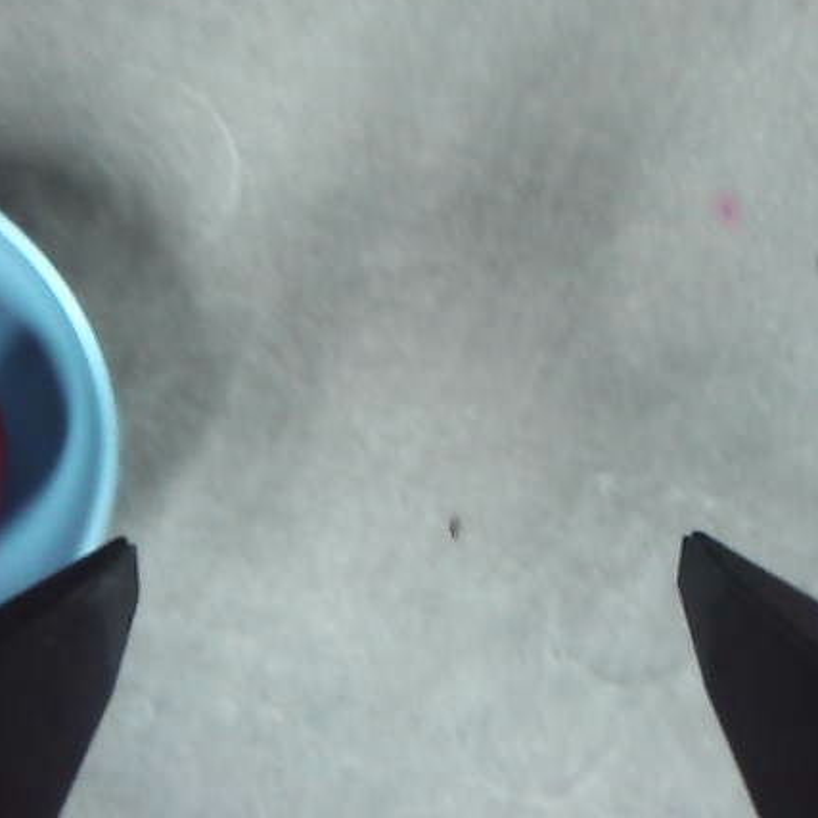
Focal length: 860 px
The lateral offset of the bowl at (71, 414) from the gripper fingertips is 7.9 cm to the left.
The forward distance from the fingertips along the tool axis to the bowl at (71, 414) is 7.9 cm.
